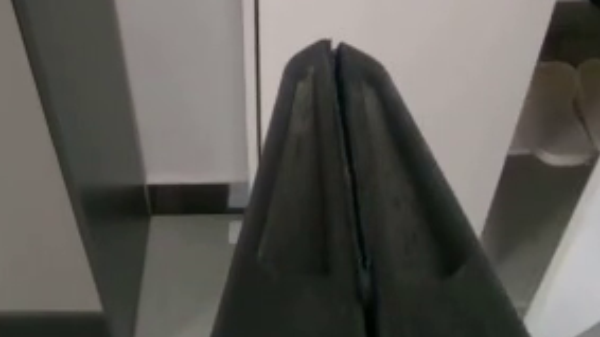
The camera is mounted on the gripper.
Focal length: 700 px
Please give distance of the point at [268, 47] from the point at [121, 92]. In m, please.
~0.376 m

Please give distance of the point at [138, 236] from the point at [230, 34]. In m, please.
~0.327 m

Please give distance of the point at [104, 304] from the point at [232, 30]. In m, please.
~0.365 m

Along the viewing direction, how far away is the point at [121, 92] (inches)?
~34.7 in

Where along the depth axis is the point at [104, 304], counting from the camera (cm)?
~83.9 cm

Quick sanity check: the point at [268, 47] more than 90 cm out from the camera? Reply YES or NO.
NO

